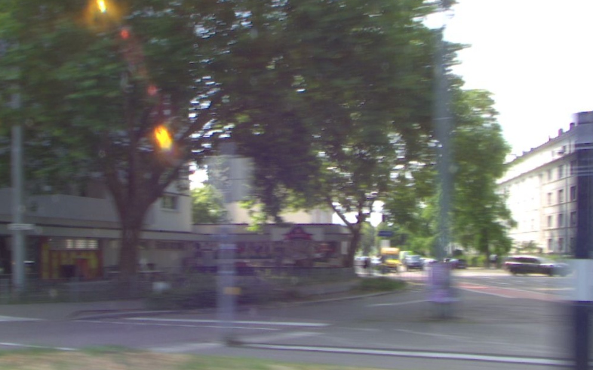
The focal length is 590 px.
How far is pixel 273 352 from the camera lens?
30.8ft

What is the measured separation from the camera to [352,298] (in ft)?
82.7

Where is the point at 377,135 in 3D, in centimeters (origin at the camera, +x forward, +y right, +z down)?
(1720, 222, -131)

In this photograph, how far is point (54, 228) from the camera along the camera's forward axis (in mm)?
32483

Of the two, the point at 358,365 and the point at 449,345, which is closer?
the point at 358,365

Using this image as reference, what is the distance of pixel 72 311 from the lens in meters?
17.3

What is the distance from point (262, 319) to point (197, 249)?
34.4 meters

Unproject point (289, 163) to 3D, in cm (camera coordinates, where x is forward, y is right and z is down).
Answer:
(2380, -33, -81)

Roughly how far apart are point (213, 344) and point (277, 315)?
6.71 meters

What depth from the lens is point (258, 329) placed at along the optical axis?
12.8 m

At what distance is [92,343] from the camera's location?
34.4ft

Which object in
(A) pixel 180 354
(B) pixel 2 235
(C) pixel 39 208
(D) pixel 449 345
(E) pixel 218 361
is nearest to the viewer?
(E) pixel 218 361

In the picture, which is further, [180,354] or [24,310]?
[24,310]

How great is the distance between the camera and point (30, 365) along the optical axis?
755 centimetres

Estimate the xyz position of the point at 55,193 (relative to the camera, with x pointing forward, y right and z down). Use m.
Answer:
(36.79, -15.63, 0.47)

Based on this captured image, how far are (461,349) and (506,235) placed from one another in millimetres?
75939

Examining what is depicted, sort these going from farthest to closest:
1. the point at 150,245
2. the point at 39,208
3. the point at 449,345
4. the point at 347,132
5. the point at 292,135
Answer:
the point at 150,245 → the point at 39,208 → the point at 292,135 → the point at 347,132 → the point at 449,345

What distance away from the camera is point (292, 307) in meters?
20.3

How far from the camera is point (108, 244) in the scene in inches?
1537

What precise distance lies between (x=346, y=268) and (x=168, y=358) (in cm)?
3871

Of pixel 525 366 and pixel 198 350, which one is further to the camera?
pixel 198 350

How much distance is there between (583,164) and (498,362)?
10.5 feet

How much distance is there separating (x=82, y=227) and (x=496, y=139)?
2704 centimetres
